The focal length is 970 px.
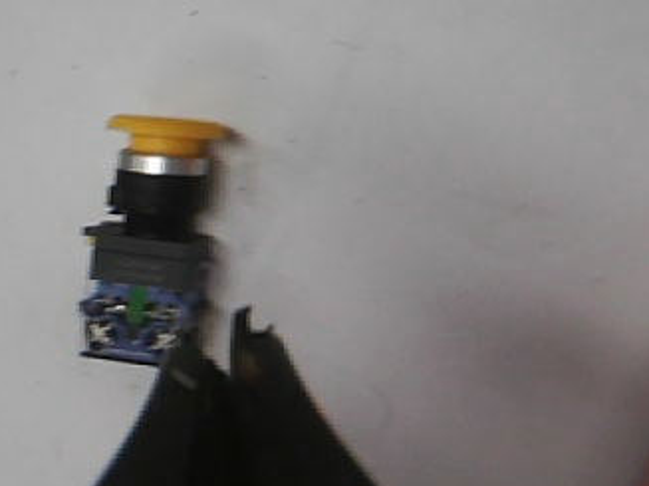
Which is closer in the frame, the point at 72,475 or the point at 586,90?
the point at 586,90

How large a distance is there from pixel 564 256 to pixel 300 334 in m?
0.085

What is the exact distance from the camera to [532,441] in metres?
0.319

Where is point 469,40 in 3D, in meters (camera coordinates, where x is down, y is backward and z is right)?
(-0.064, -0.312, 0.046)

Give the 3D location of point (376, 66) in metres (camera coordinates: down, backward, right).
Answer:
(-0.057, -0.315, 0.017)

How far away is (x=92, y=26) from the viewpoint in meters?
0.321

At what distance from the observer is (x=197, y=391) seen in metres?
0.100

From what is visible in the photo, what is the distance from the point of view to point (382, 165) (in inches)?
12.49

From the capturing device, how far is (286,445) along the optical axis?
0.296ft

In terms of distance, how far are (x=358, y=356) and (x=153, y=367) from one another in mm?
68

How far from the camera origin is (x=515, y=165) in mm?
314

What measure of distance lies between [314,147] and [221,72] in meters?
0.040

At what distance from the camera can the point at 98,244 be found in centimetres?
29.6

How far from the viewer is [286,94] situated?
0.318 meters

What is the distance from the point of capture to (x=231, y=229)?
12.71 inches

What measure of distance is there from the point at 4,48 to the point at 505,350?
0.632 feet

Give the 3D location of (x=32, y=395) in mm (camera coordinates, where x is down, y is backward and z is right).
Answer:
(52, -331, -99)

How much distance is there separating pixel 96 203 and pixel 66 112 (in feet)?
0.108

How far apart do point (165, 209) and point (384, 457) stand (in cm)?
10.6
